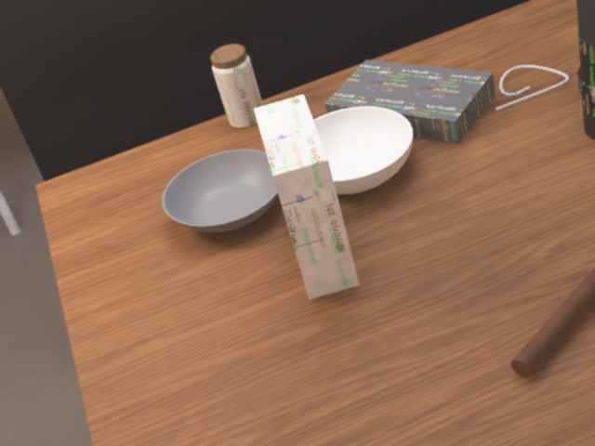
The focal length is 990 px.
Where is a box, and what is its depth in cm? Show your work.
Pixel: (419, 97)
Opposite edges: (335, 93), (485, 109)
Size in the image = sqrt((485 - 335)^2 + (109 - 93)^2) = 151 px
Actual size: about 23.8 cm
Depth = focal length * actual size / size in the image = 990 * 23.8 / 151 = 156.0 cm
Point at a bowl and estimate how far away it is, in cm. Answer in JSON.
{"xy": [363, 146], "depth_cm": 151.0}
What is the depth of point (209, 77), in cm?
193.6
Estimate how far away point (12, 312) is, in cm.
251.6
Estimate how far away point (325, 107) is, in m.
1.57
